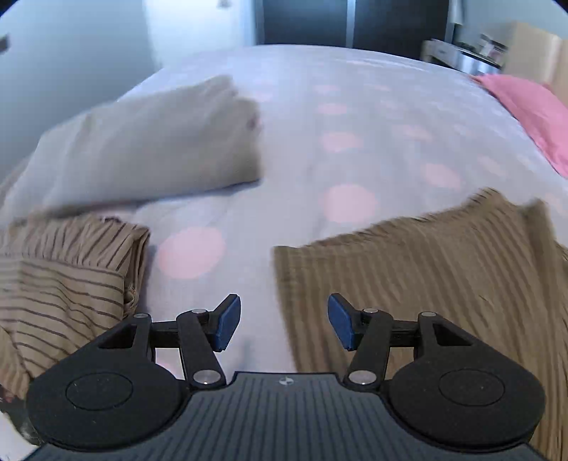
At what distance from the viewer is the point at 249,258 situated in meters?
0.270

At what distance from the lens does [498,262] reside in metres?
0.232

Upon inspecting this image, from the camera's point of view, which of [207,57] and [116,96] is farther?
[116,96]

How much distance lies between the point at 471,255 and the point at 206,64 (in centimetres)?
110.0

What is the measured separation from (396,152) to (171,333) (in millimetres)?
437

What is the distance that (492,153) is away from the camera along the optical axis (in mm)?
449

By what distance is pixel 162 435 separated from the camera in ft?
0.129

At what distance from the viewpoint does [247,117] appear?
0.351 m

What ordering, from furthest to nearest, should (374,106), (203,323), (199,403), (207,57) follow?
(207,57)
(374,106)
(203,323)
(199,403)

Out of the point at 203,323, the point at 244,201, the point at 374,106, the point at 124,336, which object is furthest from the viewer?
the point at 374,106

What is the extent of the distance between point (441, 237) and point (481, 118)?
0.643 meters

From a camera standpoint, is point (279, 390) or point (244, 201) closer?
point (279, 390)

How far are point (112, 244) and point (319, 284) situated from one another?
19.7 cm

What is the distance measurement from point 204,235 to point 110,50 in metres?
1.935

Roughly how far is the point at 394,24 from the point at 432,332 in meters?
2.389

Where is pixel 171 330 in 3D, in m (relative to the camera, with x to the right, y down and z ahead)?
(-0.044, 0.034, 0.090)

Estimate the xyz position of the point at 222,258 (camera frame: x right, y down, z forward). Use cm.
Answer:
(-6.7, 1.8, 26.9)

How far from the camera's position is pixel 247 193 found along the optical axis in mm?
332

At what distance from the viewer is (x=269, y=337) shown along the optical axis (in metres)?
0.218

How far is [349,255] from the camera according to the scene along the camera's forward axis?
25.7 centimetres

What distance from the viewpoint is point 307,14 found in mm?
1514

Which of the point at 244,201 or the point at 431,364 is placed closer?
the point at 431,364

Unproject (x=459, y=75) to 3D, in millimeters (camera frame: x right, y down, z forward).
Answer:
(911, -878, 976)
